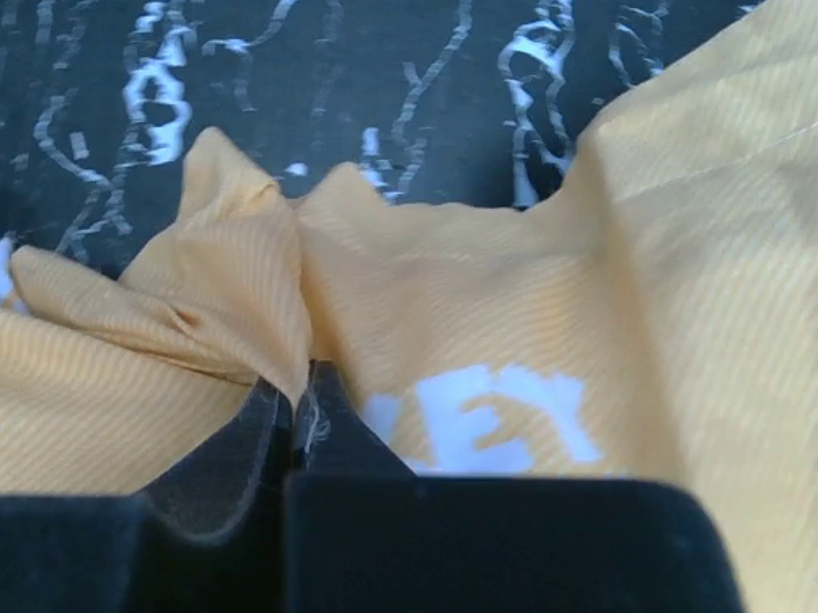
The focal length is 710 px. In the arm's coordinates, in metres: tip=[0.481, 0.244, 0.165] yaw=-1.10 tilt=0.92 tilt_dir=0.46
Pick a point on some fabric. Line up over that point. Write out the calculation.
Fabric: pixel (732, 326)
Spot straight below the gripper: (309, 352)
Offset right in the picture ≈ 0.093 m
Offset up in the picture ≈ 0.011 m
Picture right, in the arm's axes = (cos(yaw), sin(yaw)) = (cos(-1.10), sin(-1.10)) = (0.454, -0.891)
Picture up, in the arm's axes = (-sin(yaw), cos(yaw)) = (0.891, 0.454)
Move = offset right * picture right + offset up * picture up = 0.093 * (0.454, -0.891) + 0.011 * (0.891, 0.454) = (0.052, -0.078) m
Goal = tip + move = (0.481, 0.244) + (0.052, -0.078) = (0.533, 0.166) m
Distance to move = sqrt(0.052^2 + (-0.078)^2) = 0.094 m
Lined up already (within 0.02 m)? 0.094 >= 0.02, so no
